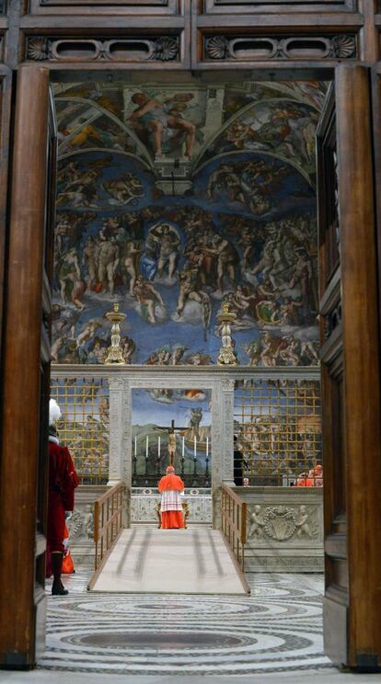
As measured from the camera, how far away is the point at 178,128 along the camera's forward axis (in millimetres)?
23797

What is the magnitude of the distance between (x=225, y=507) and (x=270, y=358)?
9598 mm

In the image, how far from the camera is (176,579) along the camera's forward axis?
37.5ft

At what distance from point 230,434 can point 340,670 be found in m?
11.1

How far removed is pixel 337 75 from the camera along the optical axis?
5.38 m

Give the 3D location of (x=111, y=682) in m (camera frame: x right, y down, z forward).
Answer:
(-0.37, 1.61, 4.38)

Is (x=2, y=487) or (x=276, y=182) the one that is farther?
(x=276, y=182)

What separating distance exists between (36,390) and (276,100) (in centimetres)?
1847

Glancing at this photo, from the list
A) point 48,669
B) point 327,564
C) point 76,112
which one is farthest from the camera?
point 76,112

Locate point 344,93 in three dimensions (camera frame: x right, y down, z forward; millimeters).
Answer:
(887, -1433, 5332)

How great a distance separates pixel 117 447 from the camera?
16156mm

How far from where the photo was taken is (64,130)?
23.5 meters

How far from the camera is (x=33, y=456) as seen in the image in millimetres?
5023

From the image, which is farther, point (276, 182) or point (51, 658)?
point (276, 182)

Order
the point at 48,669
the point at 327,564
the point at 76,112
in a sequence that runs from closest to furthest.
the point at 48,669, the point at 327,564, the point at 76,112

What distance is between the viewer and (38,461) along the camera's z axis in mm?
5426

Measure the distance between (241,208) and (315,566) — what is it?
12.4 meters

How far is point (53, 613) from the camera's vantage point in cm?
812

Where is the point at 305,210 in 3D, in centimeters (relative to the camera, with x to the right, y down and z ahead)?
(311, -356, 2516)

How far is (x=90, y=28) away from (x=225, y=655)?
12.4 ft

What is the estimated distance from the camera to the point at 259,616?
818cm

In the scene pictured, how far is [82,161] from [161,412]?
23.5 ft

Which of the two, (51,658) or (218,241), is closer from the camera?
(51,658)
